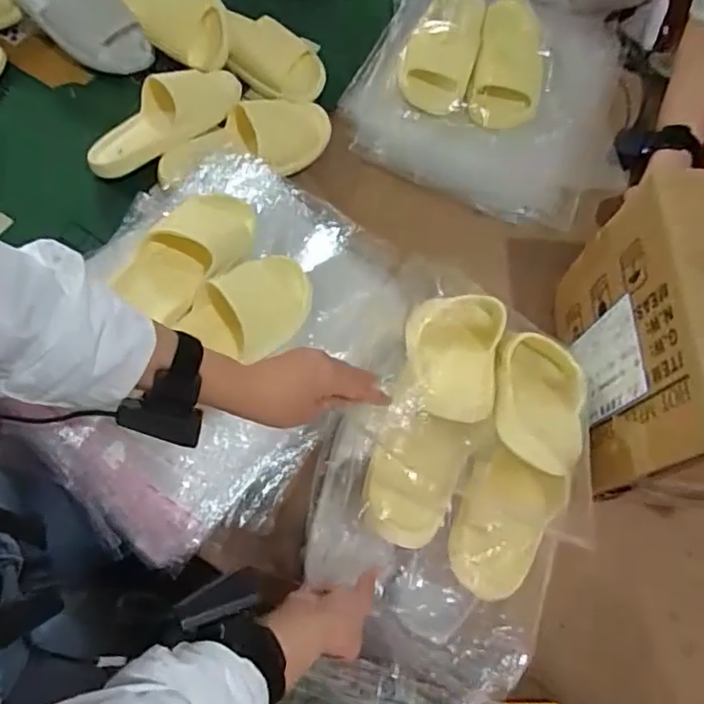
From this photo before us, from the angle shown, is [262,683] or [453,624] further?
[453,624]

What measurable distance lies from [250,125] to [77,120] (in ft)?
0.886

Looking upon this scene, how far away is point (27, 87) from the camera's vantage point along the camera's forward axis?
0.824m

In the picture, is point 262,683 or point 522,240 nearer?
point 262,683

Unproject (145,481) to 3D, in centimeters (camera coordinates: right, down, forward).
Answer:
(-21.9, 13.7, 58.3)

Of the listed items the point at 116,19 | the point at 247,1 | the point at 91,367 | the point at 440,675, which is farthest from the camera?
the point at 247,1

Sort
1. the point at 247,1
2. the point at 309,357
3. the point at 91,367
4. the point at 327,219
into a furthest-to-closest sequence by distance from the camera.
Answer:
the point at 247,1
the point at 327,219
the point at 309,357
the point at 91,367

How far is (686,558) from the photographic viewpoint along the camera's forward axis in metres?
0.701

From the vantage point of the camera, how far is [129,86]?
83.4 centimetres

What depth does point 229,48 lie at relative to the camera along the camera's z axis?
84.7cm

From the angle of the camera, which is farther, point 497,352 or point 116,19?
point 116,19

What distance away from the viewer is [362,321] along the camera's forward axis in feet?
2.334

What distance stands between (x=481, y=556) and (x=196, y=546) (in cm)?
28.9

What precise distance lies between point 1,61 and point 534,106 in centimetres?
76.8

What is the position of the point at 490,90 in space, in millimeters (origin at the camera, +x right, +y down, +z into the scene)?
(187, -366, 880)

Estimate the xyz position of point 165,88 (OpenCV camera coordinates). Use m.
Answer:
(-0.253, -0.348, 0.773)

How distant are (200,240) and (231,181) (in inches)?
5.08

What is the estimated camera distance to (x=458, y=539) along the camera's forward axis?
555 millimetres

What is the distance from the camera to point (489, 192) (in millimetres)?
852

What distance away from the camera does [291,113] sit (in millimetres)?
823

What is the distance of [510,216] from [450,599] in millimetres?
500

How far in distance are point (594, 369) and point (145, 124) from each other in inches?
25.29

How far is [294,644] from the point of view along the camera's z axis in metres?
0.449
